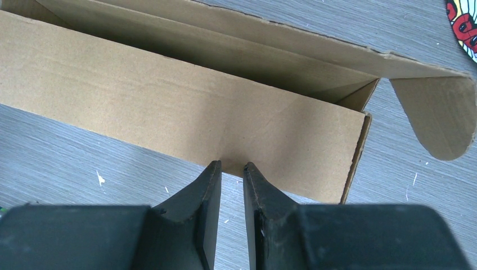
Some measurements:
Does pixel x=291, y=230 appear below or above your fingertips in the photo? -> Below
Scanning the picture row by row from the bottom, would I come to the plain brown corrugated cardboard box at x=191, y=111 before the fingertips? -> Nope
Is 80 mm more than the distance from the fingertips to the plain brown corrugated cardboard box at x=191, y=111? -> Yep
